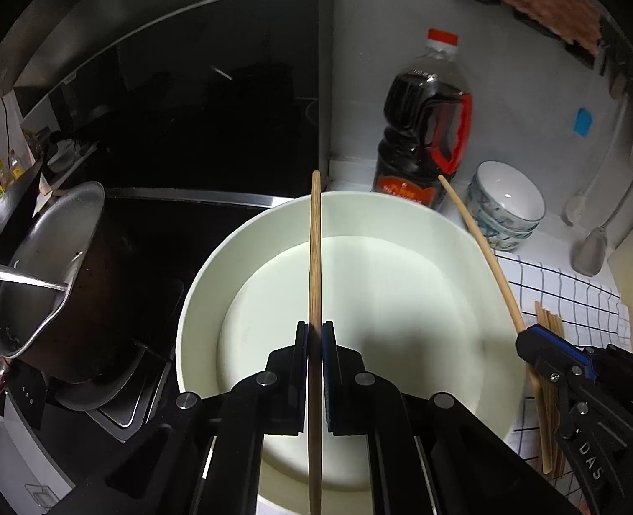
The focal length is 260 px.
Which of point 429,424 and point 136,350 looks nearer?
point 429,424

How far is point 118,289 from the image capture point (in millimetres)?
161

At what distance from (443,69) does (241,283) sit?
0.995ft

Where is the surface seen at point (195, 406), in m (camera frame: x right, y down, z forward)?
(-0.036, 0.043, 0.060)

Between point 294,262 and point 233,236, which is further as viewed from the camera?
point 294,262

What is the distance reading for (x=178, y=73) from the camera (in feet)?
0.727

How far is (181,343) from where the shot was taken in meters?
0.160

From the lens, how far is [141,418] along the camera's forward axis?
0.580ft

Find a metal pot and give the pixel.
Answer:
[47,273]

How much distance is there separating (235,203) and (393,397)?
35.9cm

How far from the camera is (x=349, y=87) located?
0.951 feet

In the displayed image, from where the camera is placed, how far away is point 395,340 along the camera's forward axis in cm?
22.1

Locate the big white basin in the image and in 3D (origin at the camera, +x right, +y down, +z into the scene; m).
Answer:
(453, 252), at (0.144, -0.006, 0.244)

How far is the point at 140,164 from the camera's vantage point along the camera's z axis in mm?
353

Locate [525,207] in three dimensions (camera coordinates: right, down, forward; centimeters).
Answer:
(28.8, -7.2, 26.3)

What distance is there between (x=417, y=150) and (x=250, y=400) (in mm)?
269

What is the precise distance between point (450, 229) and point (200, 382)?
267 mm

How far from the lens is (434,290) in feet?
0.828

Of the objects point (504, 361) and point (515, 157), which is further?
point (515, 157)
